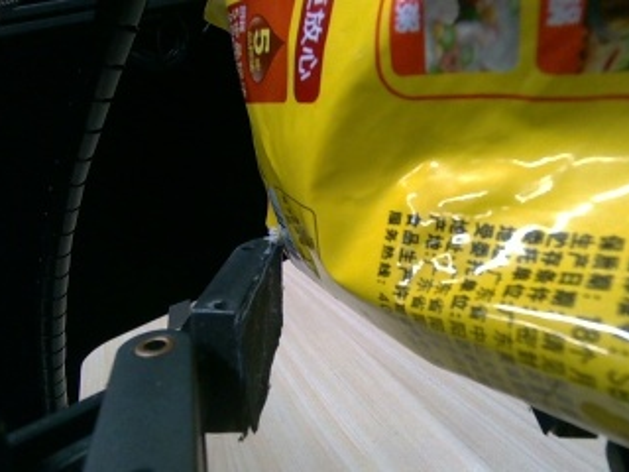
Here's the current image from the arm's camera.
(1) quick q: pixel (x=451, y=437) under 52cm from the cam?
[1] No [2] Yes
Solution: 2
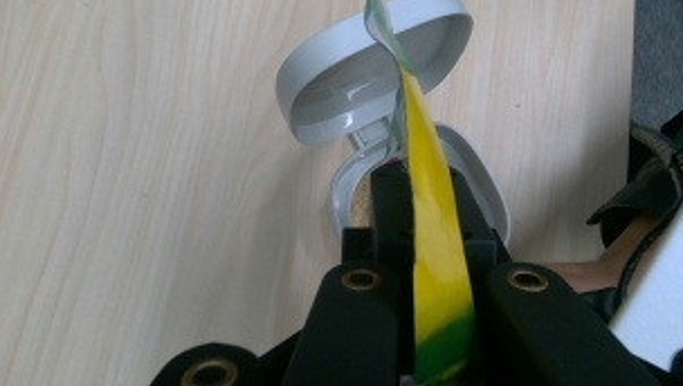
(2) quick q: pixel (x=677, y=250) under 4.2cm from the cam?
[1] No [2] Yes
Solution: 1
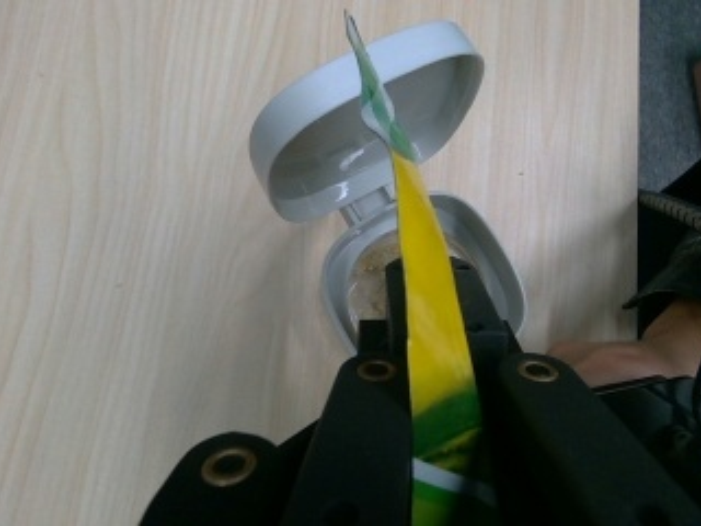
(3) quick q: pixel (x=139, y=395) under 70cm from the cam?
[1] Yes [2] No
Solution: 1
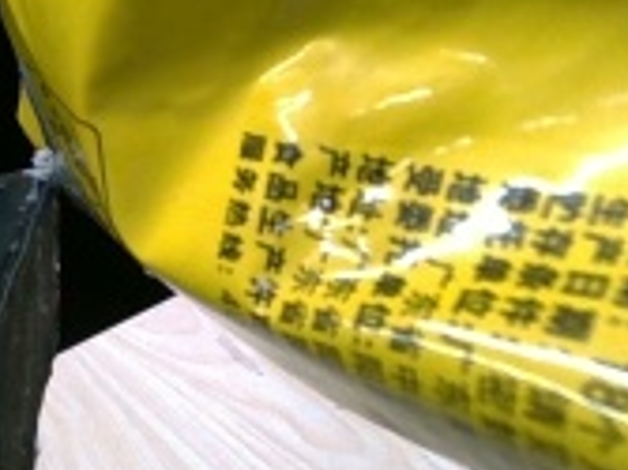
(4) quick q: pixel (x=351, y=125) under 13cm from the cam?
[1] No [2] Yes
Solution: 2
